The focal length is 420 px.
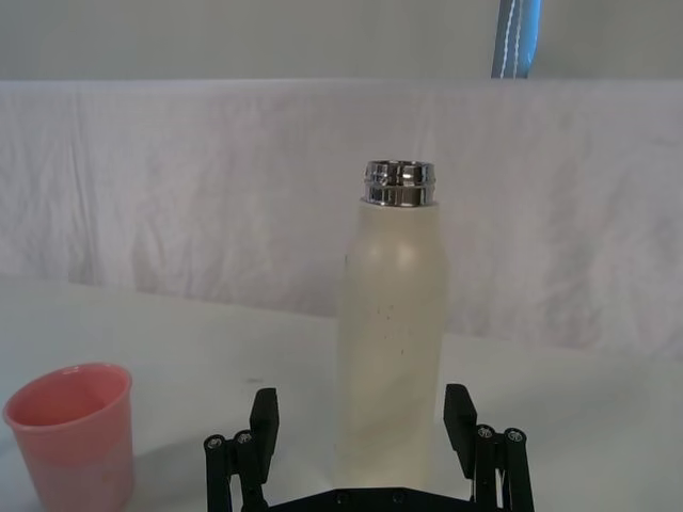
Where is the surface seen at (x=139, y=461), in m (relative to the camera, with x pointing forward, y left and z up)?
(0.316, 0.157, -0.151)

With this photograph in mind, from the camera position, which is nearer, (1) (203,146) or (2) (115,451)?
(2) (115,451)

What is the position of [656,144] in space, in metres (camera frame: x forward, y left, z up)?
(0.477, -0.357, 0.136)

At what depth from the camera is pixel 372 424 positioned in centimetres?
25.0

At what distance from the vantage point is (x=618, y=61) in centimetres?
65.3

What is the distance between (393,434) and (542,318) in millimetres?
389

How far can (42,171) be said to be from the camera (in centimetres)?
69.1

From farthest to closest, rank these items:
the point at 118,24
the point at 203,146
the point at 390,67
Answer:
1. the point at 118,24
2. the point at 390,67
3. the point at 203,146

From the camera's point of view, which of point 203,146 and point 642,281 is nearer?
point 642,281

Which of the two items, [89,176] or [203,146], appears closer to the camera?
[203,146]

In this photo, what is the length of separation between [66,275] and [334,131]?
552 mm

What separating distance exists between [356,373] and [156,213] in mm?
538

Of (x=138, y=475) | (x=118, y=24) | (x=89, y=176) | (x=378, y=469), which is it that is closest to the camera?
(x=378, y=469)

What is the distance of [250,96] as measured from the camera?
1.881 ft

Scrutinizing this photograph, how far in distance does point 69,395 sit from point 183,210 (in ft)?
1.340

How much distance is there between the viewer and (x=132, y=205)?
0.668 m

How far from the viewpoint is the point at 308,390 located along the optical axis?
407 mm

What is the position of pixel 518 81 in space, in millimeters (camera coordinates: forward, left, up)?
(497, -206, 216)

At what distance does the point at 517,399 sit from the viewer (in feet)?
1.305

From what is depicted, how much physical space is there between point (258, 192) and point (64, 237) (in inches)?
14.97

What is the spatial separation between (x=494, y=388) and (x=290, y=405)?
0.200 metres

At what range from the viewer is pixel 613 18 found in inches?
25.12

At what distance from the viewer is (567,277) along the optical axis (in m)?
0.539
